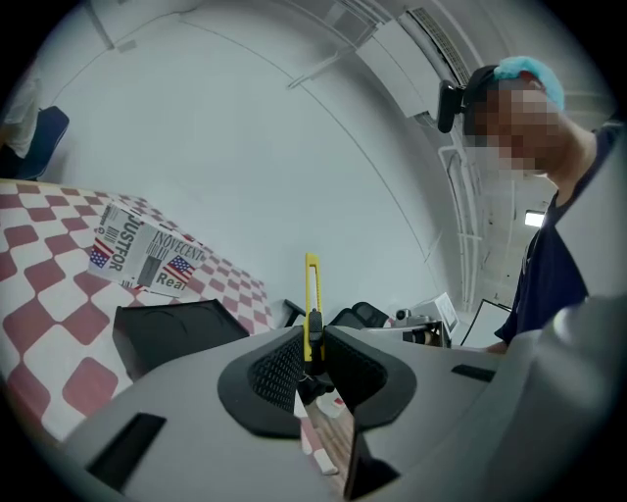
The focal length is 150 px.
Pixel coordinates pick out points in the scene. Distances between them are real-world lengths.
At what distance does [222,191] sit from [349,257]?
108.9 cm

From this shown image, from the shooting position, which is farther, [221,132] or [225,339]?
[221,132]

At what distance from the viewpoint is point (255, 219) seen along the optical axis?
3.042 feet

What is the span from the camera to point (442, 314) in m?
0.173

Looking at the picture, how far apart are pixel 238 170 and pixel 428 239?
236.2 cm

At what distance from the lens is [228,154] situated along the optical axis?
0.773 meters

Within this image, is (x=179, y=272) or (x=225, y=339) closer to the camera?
(x=225, y=339)

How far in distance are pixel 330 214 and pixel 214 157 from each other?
912mm

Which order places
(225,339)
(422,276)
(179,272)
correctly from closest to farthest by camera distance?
(225,339) < (179,272) < (422,276)

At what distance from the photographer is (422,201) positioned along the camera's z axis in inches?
62.57

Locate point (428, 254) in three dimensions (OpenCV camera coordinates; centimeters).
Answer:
(170.3, 3.7, 185.4)

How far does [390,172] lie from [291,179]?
3.420 ft

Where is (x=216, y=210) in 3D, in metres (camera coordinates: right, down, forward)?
(-0.608, -0.262, 0.817)

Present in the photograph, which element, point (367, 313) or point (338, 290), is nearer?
point (367, 313)

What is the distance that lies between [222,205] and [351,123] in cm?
126.0

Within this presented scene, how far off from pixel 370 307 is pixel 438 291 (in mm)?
2205

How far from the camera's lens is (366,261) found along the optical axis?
4.501ft

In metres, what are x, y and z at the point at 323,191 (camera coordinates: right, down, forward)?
(0.084, -0.460, 1.079)

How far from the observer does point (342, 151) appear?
1.071 m

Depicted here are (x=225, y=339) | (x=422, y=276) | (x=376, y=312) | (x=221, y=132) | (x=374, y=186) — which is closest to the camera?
(x=225, y=339)

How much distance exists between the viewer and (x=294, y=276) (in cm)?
110.8

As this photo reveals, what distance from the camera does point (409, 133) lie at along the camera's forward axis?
1311 mm

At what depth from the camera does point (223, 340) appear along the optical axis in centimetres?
25.1
